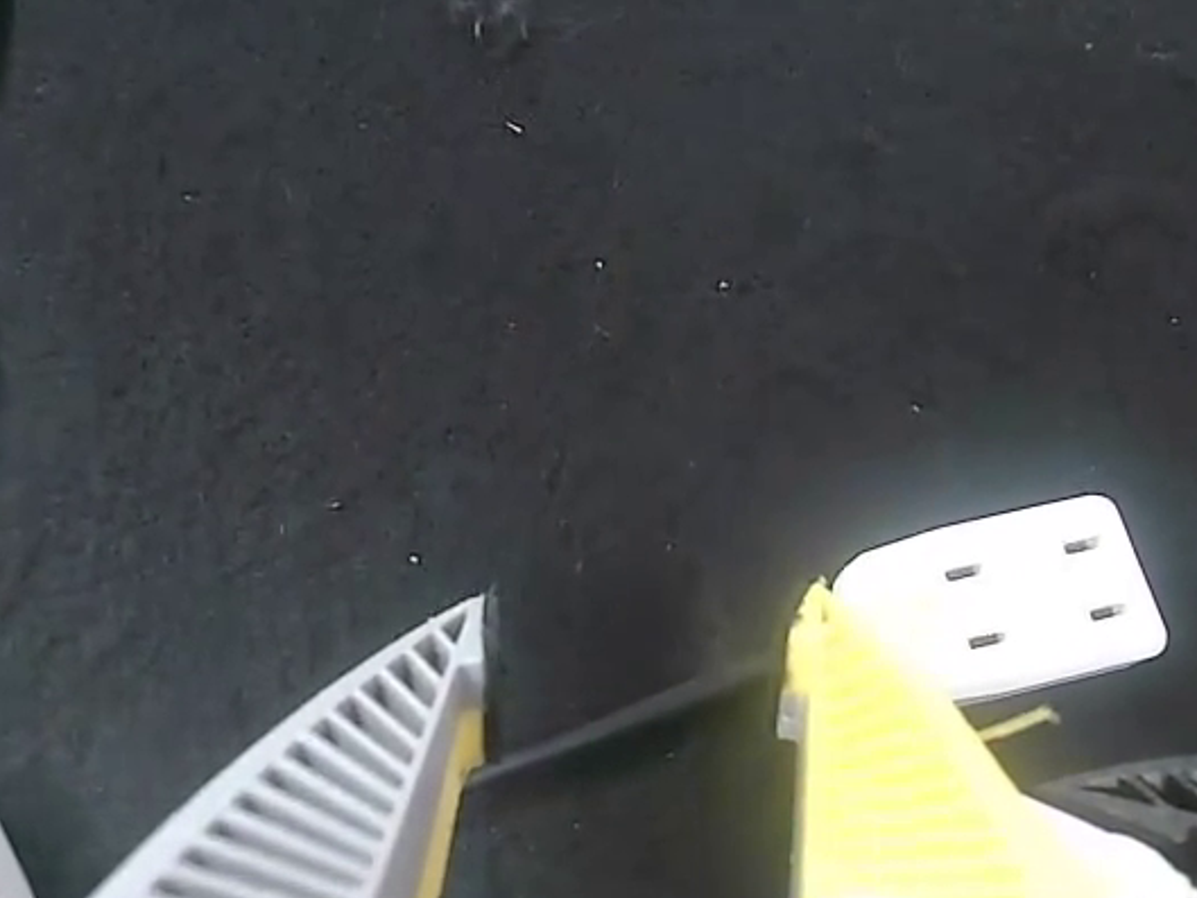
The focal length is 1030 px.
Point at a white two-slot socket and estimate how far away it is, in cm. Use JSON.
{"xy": [1017, 600], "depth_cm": 17.3}
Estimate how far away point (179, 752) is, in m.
0.173
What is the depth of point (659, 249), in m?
0.221
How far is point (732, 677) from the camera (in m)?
0.182
